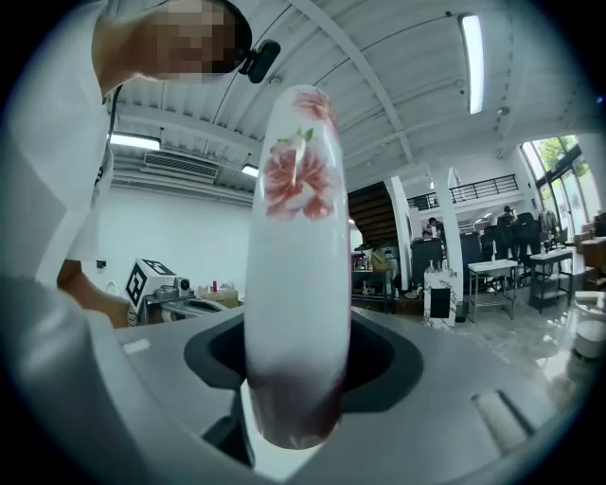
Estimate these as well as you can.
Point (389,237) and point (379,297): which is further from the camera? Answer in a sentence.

It would be point (389,237).

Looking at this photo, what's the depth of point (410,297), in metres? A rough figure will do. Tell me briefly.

About 2.0 meters.

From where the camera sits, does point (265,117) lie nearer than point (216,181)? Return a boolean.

True

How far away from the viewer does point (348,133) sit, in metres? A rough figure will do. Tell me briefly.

Close to 1.8 meters.

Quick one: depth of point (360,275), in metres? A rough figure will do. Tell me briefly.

2.3 meters or so.

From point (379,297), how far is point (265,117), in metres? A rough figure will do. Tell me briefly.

Best guess: 3.3 meters.

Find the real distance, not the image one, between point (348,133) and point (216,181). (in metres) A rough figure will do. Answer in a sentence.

It comes to 2.8 meters.

